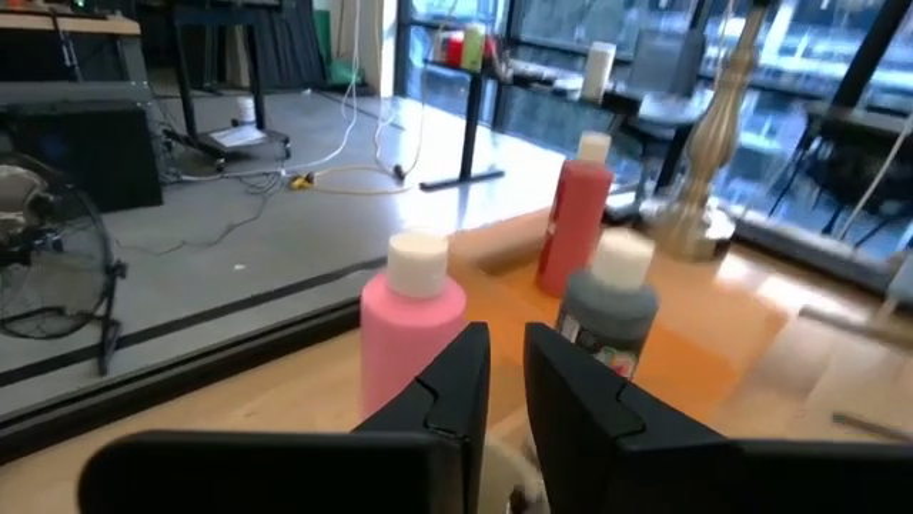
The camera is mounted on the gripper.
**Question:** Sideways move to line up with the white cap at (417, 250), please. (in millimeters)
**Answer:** left by 29 millimeters

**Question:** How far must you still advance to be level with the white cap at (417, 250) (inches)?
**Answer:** 3.7 inches

